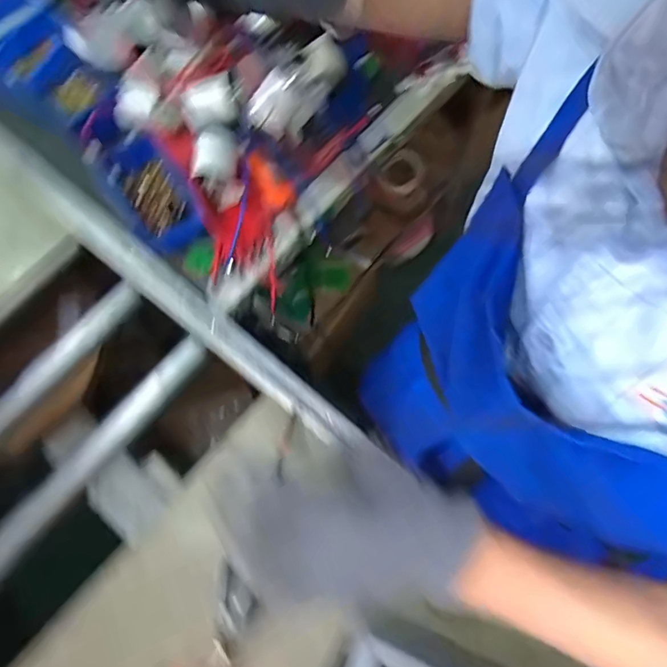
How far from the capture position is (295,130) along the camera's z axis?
718mm

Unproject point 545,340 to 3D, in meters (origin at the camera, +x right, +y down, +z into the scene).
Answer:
(0.122, 0.004, 0.261)

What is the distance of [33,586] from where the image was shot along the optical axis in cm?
64.9

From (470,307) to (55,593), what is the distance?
719 millimetres

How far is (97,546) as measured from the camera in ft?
2.325

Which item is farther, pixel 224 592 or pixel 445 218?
pixel 445 218

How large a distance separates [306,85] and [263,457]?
0.552 m

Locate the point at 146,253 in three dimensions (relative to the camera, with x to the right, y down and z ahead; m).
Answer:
(-0.274, -0.117, 0.663)

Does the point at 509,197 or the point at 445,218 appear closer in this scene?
the point at 509,197

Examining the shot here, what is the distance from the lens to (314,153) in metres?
0.733

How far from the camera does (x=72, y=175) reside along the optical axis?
2.539ft

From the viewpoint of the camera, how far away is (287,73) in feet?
2.160

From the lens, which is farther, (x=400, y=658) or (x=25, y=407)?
(x=25, y=407)

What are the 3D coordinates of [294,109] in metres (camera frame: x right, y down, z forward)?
(-0.059, -0.339, 0.686)

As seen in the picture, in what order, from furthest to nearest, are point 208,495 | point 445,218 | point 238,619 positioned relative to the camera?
point 445,218 > point 208,495 > point 238,619

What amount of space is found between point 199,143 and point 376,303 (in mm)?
874

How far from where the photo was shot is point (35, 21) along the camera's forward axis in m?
0.858

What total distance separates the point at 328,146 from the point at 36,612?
0.814 metres

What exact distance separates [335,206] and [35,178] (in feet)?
1.725

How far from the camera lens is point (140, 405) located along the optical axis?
66.2 centimetres

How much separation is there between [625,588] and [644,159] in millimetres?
248

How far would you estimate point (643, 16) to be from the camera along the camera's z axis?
165 mm

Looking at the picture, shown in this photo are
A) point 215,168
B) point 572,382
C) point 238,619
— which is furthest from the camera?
point 215,168
